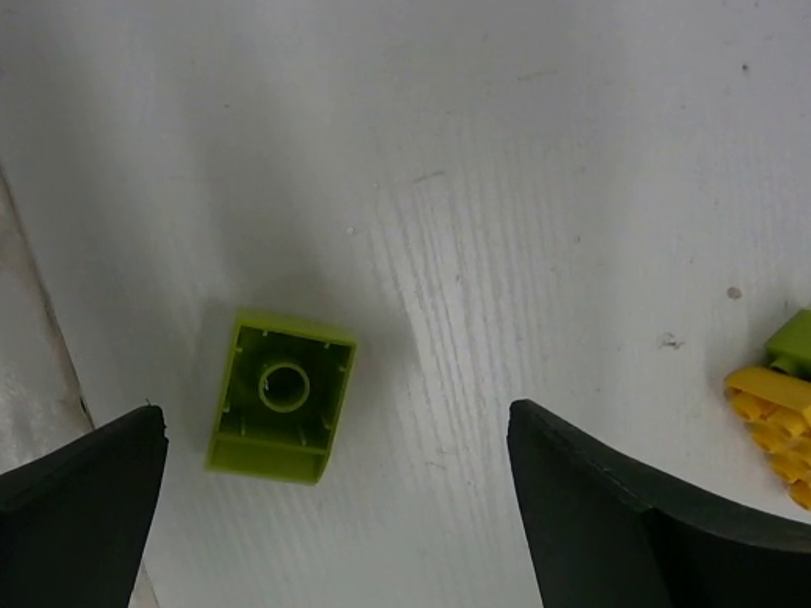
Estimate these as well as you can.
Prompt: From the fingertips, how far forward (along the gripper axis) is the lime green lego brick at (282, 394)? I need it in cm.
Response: 1.2 cm

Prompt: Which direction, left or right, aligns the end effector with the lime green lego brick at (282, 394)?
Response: left

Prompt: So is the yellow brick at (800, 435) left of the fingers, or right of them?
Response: right

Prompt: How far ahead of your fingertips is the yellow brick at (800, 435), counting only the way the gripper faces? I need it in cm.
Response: 1.8 cm

